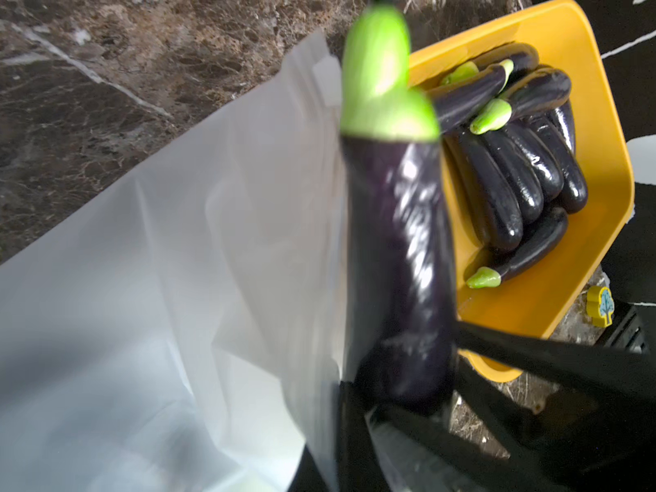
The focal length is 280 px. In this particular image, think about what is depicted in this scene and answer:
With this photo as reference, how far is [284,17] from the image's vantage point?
22.9 centimetres

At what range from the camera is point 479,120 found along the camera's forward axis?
0.835 feet

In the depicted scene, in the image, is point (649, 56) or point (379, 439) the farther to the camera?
point (649, 56)

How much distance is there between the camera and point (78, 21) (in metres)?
0.172

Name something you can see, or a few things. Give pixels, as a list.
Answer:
- eggplant (402,256)
- frosted zip-top bag (203,256)

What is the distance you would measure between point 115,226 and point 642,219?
69.0 centimetres

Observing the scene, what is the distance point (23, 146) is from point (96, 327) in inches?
4.17

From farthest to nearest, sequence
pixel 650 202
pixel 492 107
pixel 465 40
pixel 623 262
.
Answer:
1. pixel 623 262
2. pixel 650 202
3. pixel 492 107
4. pixel 465 40

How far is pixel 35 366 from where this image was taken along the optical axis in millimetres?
149

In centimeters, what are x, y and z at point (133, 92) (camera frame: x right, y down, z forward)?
(-12.9, -9.6, 18.3)

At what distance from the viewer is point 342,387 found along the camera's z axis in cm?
8.9

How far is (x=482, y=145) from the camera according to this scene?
0.272 metres

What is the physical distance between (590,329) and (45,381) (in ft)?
2.033

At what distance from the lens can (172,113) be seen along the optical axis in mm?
192

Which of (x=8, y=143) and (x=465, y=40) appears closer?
(x=8, y=143)

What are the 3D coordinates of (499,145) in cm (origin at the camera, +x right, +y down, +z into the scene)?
(17.7, -9.7, 27.7)

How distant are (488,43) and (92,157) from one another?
34.0 centimetres

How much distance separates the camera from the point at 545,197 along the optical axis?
0.316 metres
